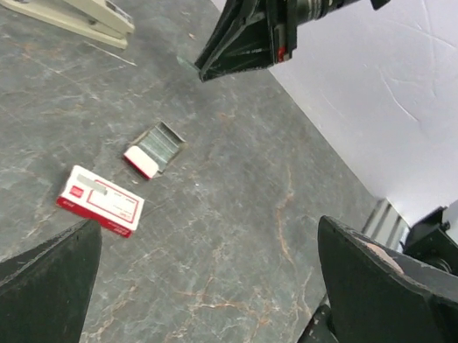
[INFO] sideways move to the stapler (cm): 16.3 left
[INFO] forward gap from the gripper tips along the gripper's pointing direction to the stapler (cm): 36.2
